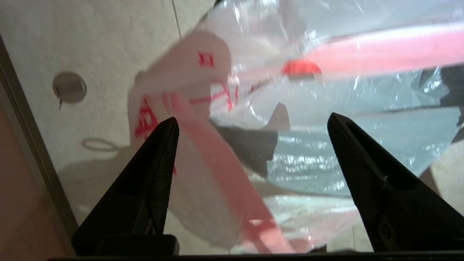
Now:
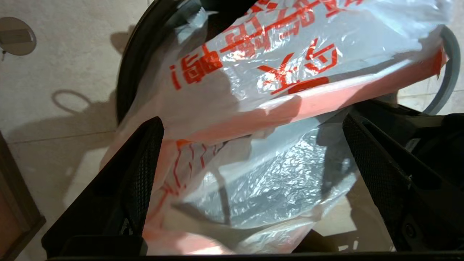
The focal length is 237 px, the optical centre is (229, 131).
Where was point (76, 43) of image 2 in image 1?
[120, 87]
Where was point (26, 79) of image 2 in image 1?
[78, 124]
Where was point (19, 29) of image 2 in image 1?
[73, 81]
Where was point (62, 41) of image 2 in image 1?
[108, 87]
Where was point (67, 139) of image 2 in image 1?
[113, 177]
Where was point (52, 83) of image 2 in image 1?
[99, 125]
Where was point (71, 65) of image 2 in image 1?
[115, 107]
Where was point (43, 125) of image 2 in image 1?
[91, 165]
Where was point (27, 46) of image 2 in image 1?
[79, 95]
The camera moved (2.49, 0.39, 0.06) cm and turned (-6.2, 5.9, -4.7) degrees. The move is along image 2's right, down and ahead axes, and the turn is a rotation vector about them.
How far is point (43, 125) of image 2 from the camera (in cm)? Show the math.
Match in image 1: (91, 165)
Lens distortion: small
Without the rotation = (91, 165) rotated by (6.2, -5.9, 4.7) degrees = (56, 127)
Disparity in x = 56 - 43 = 13 px
Pixels from centre = 56 - 229 = -173 px
Depth = (focal length * move right - pixels from centre * move ahead) / disparity = (237 * 2.49 - (-173) * 0.06) / 13 = (590.13 - (-10.38)) / 13 = 600.51 / 13 = 46.2 cm
